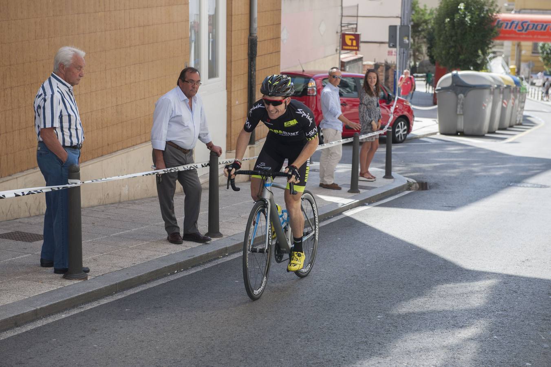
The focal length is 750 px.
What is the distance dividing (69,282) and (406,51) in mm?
40496

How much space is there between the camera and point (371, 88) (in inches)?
492

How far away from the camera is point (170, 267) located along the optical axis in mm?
6930

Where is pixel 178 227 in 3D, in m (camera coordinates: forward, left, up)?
(7.79, 1.01, -0.46)

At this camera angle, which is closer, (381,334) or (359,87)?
(381,334)

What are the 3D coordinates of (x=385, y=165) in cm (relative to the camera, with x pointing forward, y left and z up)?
(1353, -200, 32)

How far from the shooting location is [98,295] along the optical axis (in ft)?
19.8

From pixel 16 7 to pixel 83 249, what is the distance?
9.50 ft

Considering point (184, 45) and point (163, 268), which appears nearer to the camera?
point (163, 268)

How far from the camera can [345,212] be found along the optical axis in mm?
10656

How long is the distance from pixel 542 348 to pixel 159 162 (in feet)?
13.4

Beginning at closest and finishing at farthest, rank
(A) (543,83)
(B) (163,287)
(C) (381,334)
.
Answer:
(C) (381,334), (B) (163,287), (A) (543,83)

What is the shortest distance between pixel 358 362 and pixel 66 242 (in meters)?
2.83

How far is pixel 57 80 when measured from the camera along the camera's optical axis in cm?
614

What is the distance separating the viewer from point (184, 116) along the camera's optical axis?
299 inches

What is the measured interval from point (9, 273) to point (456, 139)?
18.6 metres

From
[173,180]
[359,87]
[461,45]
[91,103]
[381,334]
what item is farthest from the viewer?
[461,45]

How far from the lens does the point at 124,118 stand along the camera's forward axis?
10242mm

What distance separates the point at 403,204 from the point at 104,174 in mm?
4569

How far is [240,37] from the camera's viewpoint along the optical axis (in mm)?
12680

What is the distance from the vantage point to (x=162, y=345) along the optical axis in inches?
198

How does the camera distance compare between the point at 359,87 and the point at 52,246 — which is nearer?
the point at 52,246

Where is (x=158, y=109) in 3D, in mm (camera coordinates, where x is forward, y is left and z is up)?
(7508, 1173, 747)
